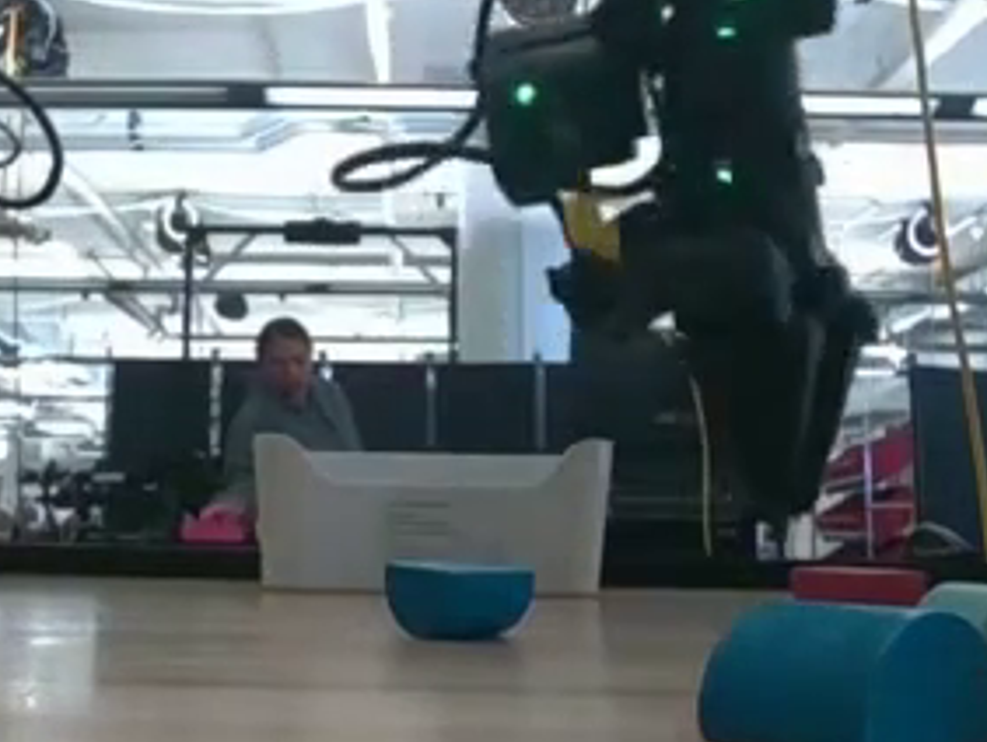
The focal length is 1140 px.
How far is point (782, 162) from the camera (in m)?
0.451
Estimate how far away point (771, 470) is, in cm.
44.2
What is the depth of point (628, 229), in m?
0.480
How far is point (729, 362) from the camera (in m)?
0.447
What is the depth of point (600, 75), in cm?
47.3
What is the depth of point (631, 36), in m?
0.484
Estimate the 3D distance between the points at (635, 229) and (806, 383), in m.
0.100
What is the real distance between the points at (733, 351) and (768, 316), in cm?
2.9
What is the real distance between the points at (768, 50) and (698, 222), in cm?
7.4
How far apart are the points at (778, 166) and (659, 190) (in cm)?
4.8
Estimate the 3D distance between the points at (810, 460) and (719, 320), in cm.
9.0
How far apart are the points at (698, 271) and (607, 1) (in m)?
0.146
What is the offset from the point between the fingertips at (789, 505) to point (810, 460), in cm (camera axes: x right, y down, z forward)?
1.4, -1.8, 1.4
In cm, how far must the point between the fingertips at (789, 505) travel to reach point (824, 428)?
3.9
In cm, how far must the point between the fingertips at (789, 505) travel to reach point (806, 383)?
6.1
